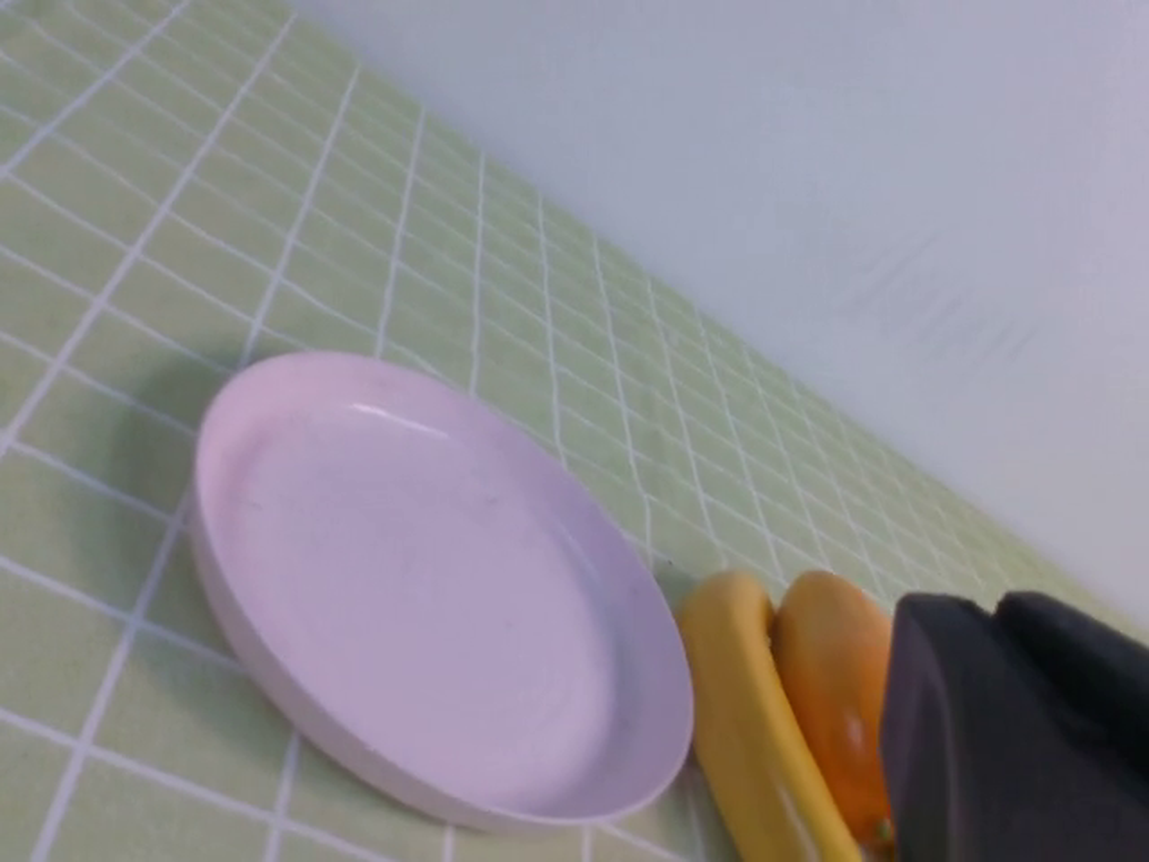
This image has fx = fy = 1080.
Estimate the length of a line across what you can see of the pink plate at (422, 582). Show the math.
Actual size: about 17.5 cm
Opposite edges: (213, 401), (654, 799)
Apparent size = sqrt((654 - 213)^2 + (799 - 401)^2) = 594 px
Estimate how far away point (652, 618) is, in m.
0.402
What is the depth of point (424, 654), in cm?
33.0
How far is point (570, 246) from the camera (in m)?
0.709
